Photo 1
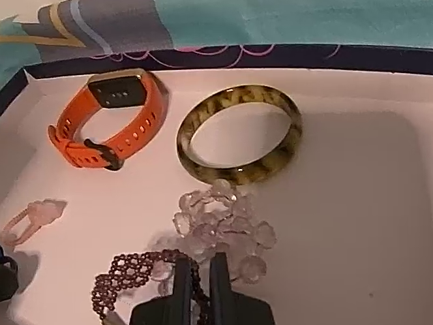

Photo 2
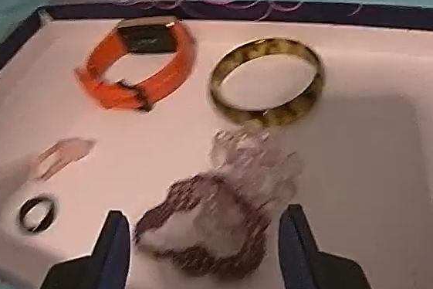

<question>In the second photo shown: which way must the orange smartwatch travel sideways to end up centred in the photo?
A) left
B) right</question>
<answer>B</answer>
